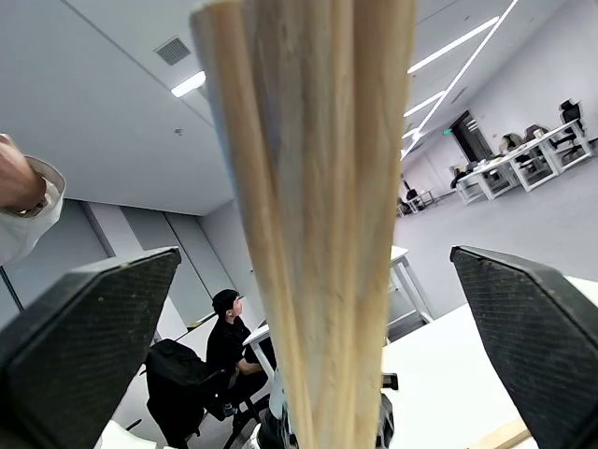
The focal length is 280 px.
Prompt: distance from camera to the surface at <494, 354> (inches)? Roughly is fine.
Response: 3 inches

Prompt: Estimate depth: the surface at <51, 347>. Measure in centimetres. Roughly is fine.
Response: 5 centimetres

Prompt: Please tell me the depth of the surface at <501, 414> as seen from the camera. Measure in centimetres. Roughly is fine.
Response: 41 centimetres

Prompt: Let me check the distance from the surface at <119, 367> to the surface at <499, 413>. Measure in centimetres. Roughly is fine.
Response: 53 centimetres

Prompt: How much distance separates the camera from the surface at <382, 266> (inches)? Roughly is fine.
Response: 3 inches

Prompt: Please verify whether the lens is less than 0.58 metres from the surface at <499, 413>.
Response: Yes

